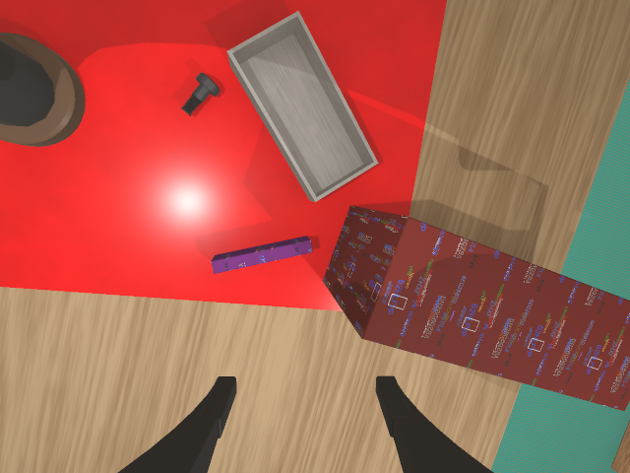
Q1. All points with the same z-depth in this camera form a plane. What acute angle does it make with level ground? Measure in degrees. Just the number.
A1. 13

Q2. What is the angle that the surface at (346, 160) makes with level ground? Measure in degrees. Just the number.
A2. 0

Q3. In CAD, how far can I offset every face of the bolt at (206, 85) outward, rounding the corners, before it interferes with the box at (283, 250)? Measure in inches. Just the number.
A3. 5.4

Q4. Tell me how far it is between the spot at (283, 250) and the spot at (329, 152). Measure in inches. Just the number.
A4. 4.6

